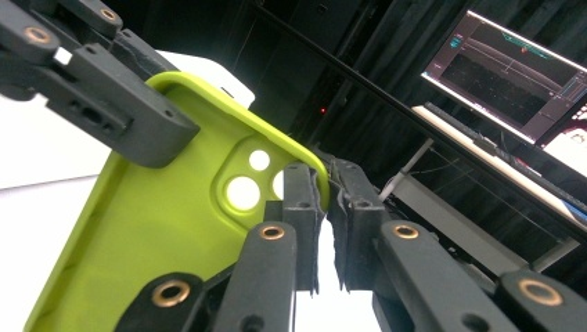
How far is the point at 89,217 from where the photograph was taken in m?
0.089

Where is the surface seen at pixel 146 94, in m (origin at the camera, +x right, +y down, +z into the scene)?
(-0.046, -0.023, 0.093)

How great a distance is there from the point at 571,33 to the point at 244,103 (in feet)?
5.556

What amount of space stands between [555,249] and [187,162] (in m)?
1.766

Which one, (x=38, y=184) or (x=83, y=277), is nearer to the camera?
(x=83, y=277)

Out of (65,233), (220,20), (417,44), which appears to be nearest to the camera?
(65,233)

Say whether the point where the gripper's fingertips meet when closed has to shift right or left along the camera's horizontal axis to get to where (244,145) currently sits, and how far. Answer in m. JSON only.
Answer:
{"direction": "left", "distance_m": 0.024}

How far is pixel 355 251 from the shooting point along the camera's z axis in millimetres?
75

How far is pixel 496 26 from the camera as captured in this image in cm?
134.8

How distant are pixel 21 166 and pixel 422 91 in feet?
6.533

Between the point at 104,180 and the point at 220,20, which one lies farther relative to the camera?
the point at 220,20

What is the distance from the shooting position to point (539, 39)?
1374 mm

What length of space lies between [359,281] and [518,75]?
5.467ft

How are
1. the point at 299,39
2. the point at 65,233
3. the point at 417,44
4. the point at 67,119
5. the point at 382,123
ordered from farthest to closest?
the point at 382,123 > the point at 417,44 > the point at 299,39 > the point at 65,233 > the point at 67,119

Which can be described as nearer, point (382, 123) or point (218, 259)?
point (218, 259)

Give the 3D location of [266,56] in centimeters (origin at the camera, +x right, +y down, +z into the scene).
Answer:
(-13.7, -59.3, 160.3)

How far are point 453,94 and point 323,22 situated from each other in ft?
2.502

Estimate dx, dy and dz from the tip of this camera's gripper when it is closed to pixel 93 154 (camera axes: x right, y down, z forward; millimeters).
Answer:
(-183, -19, 149)

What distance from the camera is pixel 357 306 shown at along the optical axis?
318 mm

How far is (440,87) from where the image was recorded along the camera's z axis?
149.7 cm

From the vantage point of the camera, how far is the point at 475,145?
120.1 cm

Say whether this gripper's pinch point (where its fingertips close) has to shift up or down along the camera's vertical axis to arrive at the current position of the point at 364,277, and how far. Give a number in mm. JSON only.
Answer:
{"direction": "down", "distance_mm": 20}

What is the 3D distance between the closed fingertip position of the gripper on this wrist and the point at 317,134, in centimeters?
157.2

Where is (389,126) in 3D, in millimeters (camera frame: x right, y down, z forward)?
(655, -271, 2013)

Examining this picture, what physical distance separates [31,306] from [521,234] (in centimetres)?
213.2

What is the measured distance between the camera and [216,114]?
0.308ft

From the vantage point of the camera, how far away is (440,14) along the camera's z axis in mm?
1724
